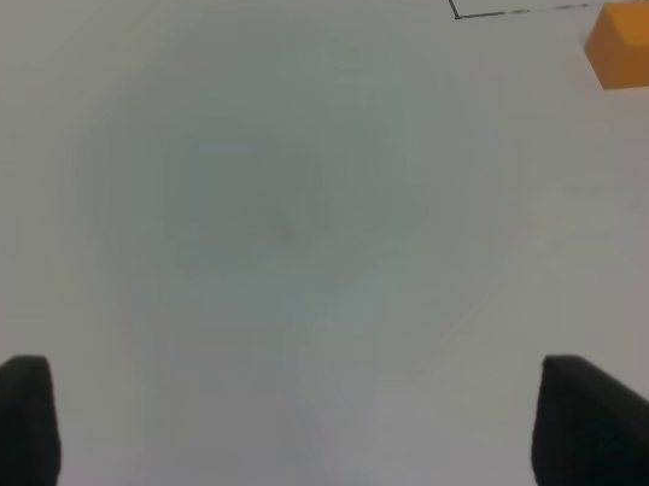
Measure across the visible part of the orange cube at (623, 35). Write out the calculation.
Real size ≈ 5.6 cm
Edge pixels: (623, 1), (623, 88)
Apparent size = 88 − 1 = 87 px
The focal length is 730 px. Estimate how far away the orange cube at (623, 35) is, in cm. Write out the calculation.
Distance from the camera = focal length × real size ÷ apparent size = 730 × 5.6 ÷ 87 = 47.0 cm
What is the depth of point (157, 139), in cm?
45.8
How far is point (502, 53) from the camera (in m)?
0.505
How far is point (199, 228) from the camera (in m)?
0.419
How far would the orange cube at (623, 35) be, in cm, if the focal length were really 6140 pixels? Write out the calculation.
Distance from the camera = focal length × real size ÷ apparent size = 6140 × 5.6 ÷ 87 = 395.2 cm
